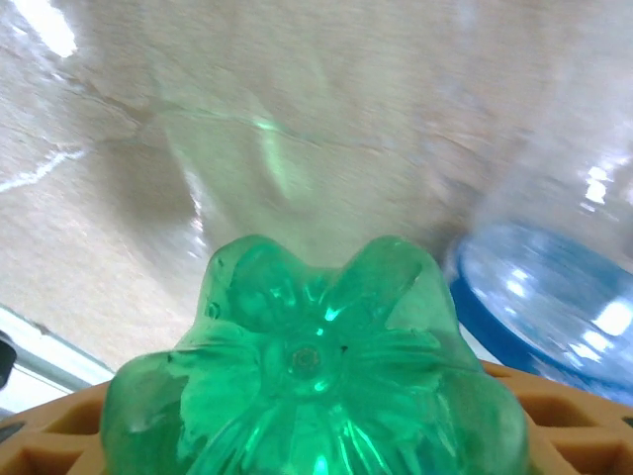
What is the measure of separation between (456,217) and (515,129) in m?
0.032

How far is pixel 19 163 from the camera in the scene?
0.083 meters

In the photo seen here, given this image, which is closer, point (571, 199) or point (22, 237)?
point (22, 237)

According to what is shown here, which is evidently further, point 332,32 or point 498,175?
point 498,175

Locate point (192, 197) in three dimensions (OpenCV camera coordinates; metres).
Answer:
(-0.031, -0.010, 0.099)

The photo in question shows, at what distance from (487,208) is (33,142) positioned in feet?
0.416

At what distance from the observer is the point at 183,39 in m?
0.075

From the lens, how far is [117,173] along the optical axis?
90 millimetres

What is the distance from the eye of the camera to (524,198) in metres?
0.129

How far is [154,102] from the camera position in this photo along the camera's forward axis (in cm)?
8.1

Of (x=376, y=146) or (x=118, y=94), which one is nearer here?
(x=118, y=94)

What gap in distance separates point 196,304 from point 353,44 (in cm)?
9.0

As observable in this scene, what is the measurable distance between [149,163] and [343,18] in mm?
54

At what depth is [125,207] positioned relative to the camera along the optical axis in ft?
0.315

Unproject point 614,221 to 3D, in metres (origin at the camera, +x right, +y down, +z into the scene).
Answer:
(0.119, -0.005, 0.151)

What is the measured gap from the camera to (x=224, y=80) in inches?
3.23

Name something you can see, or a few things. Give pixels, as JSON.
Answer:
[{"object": "blue tint", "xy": [554, 307]}]

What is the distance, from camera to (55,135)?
81 mm
